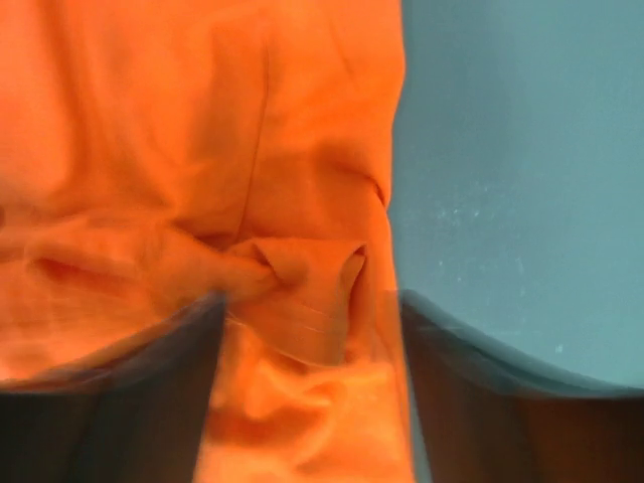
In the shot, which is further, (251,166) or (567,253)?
(567,253)

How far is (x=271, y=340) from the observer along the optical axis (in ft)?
0.496

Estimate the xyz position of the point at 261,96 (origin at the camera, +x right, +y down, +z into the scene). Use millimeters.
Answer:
(-22, -55, 144)

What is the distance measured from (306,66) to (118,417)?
0.125 meters

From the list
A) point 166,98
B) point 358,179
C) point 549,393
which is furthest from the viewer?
point 358,179

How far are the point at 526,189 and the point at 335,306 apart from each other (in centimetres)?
9.7

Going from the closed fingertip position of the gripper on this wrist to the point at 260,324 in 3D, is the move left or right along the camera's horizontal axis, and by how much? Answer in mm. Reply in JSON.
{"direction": "left", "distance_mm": 20}

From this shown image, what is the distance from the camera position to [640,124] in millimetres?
159

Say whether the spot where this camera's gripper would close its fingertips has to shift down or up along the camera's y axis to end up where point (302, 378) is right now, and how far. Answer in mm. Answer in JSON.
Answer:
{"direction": "down", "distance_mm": 34}

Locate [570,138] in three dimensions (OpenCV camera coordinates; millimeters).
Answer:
(103, -44, 161)

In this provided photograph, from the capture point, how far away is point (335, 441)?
17.2 cm

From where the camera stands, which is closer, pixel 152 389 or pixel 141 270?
pixel 152 389

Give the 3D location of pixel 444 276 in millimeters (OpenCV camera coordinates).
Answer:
(56, 14, 179)

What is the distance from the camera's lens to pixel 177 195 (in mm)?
146

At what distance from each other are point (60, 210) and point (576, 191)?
212 mm

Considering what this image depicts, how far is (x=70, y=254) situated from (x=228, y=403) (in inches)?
3.32

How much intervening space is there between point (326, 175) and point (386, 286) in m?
0.051

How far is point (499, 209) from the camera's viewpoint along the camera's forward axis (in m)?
0.170

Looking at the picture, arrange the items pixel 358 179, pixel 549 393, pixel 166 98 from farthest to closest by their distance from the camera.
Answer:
pixel 358 179 > pixel 166 98 > pixel 549 393

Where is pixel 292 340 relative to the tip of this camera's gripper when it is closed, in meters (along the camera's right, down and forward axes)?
(-0.008, 0.016, 0.001)

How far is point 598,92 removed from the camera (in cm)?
15.6

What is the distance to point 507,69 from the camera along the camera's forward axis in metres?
0.156

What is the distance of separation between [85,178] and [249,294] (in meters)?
0.079

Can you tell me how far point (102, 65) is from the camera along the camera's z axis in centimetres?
13.8

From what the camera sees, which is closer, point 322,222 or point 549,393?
point 549,393

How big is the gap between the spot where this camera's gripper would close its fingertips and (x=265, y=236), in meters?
0.032

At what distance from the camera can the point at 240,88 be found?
141mm
